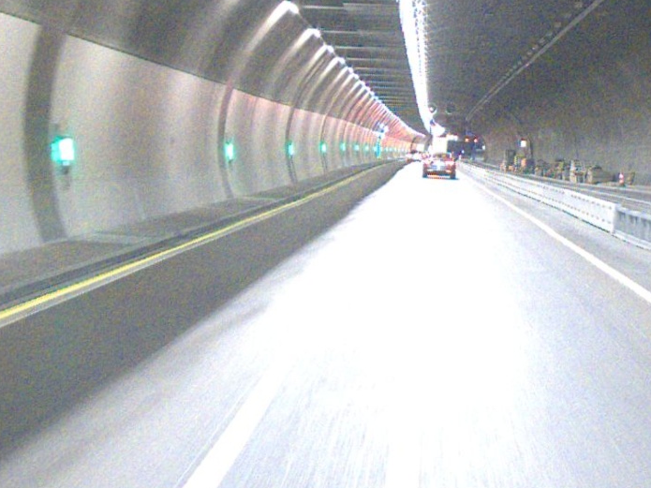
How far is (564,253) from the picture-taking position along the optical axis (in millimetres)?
22539

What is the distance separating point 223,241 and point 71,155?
281cm

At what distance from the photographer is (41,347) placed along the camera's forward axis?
38.1 feet

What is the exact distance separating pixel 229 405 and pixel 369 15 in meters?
37.6

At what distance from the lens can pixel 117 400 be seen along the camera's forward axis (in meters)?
9.36

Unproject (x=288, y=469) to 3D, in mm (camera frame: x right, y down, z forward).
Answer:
(-173, 1018, 7306)

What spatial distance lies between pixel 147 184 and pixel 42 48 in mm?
8761

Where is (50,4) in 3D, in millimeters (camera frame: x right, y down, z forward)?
(-3892, -3252, 21795)

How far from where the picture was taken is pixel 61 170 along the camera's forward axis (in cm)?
2385

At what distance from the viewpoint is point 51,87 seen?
23140 mm

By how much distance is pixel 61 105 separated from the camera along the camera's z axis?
2391 cm

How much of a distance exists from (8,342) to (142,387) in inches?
104

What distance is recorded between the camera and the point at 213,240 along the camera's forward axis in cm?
2532

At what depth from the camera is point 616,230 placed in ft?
93.0

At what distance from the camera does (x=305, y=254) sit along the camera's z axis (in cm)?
2174

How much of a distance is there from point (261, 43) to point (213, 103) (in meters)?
4.56

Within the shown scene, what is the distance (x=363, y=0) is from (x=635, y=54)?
2633cm

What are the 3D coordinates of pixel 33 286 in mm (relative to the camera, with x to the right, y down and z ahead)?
(-3071, 411, 16425)
